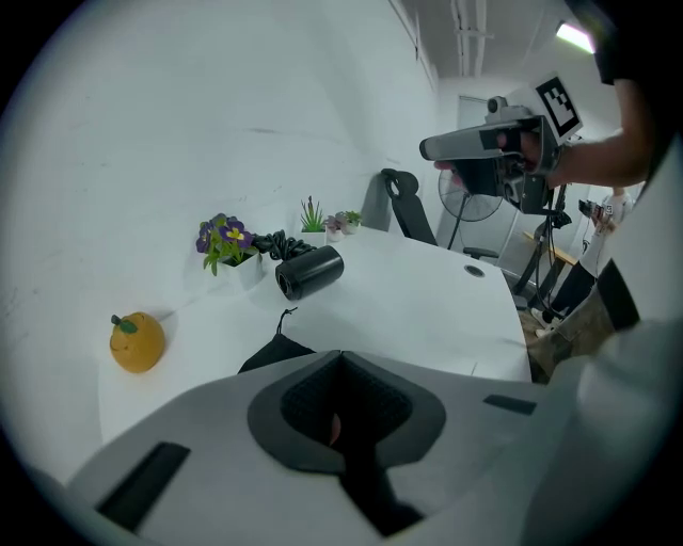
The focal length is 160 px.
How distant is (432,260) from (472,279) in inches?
4.91

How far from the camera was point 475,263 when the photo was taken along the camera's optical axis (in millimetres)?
436

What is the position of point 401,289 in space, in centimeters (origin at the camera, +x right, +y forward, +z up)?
(13.3, 33.0, -3.8)

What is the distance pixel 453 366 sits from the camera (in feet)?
0.61

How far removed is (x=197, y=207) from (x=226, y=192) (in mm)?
62

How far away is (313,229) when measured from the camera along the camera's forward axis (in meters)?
0.42

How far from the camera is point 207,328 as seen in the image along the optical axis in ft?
0.72

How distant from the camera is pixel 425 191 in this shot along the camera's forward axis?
1846mm

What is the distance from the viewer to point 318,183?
0.45m

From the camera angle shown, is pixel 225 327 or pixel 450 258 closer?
pixel 225 327

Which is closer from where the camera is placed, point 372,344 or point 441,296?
point 372,344

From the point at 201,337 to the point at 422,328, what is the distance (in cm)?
36.8

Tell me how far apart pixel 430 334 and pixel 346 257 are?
0.28 meters

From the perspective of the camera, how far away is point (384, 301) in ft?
0.99

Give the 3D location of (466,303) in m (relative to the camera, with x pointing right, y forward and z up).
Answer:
(0.274, 0.292, -0.069)

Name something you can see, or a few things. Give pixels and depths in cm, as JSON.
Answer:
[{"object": "dryer", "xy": [310, 274], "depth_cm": 27.2}]

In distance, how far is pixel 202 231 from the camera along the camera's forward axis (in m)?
0.23

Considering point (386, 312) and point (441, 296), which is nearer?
point (386, 312)
